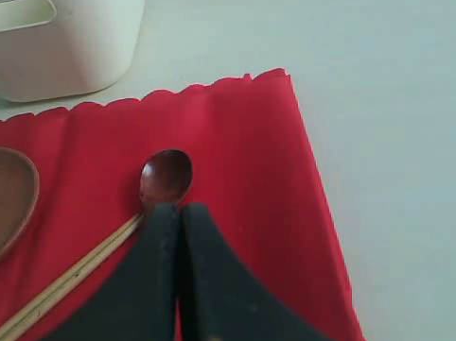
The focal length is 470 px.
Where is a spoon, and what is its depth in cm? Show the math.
Location: (166, 176)
Endpoints: (139, 180), (192, 180)
Apparent size = 192 - 139 = 53 px
Actual size ~ 4.0 cm
Distance = focal length * actual size / apparent size = 470 * 4.0 / 53 = 35.5 cm
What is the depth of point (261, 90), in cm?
40.8
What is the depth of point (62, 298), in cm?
29.8
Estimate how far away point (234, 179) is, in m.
0.342
